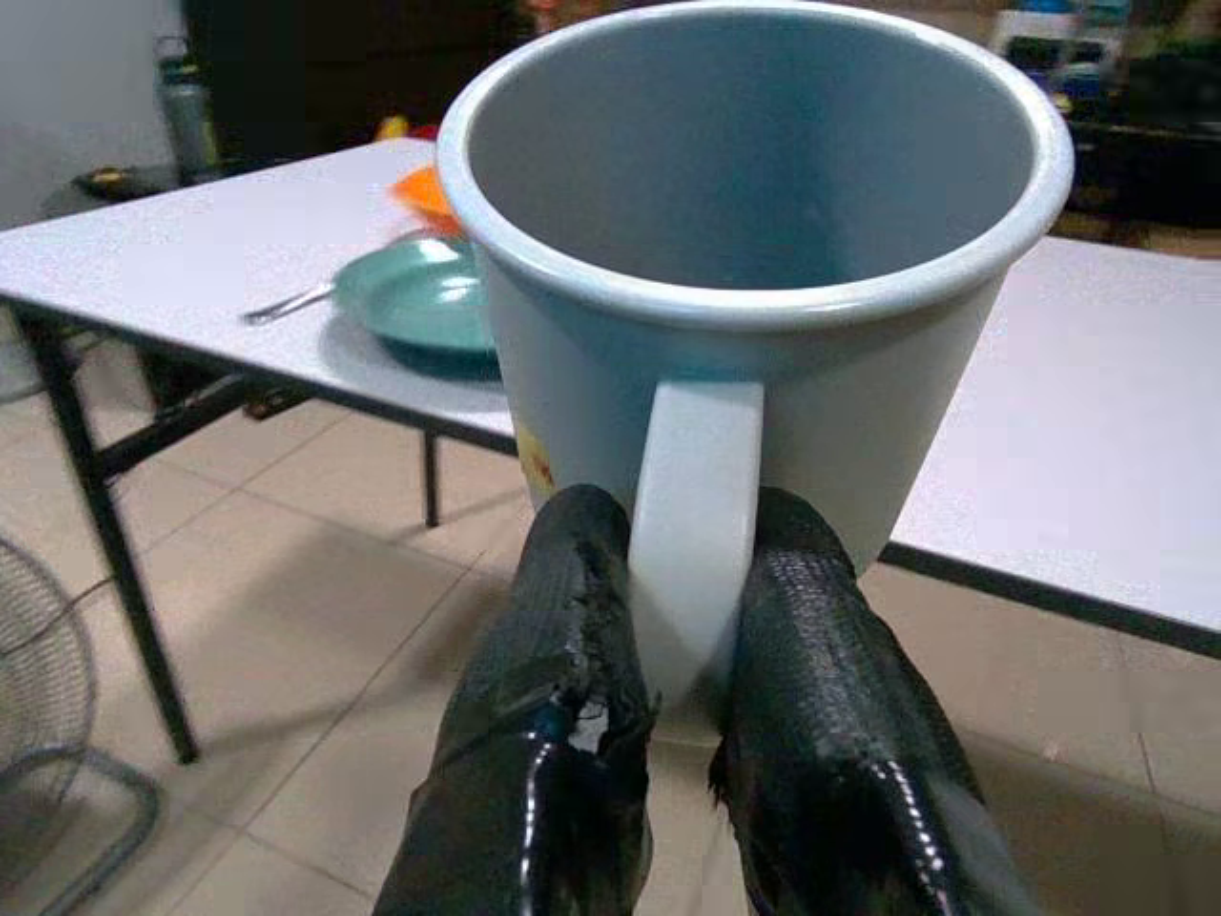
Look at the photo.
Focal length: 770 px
Using a camera frame where z increases straight out from the lens, is the z value of the handle smaller than that of the mug?
[A] yes
[B] no
-> A
Considering only the handle and the mug, is the mug in the foreground or the background?
[A] the foreground
[B] the background
-> B
In image coordinates where y increases downward, which object has the bigger y value: the handle or the mug?
[A] the mug
[B] the handle
-> B
